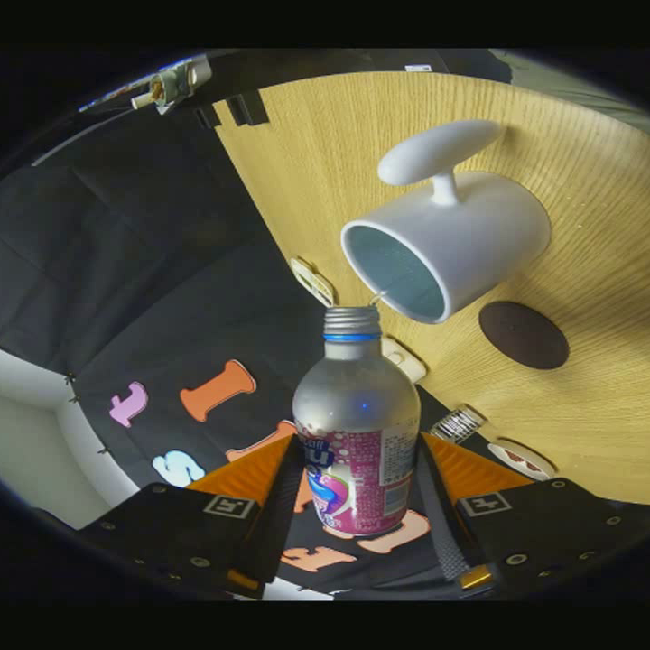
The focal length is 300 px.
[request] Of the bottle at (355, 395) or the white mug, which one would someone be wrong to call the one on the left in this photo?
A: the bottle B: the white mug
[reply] B
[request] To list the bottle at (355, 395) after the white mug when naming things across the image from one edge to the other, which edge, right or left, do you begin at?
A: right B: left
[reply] A
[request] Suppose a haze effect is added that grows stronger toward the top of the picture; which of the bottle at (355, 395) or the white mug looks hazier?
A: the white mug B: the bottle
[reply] A
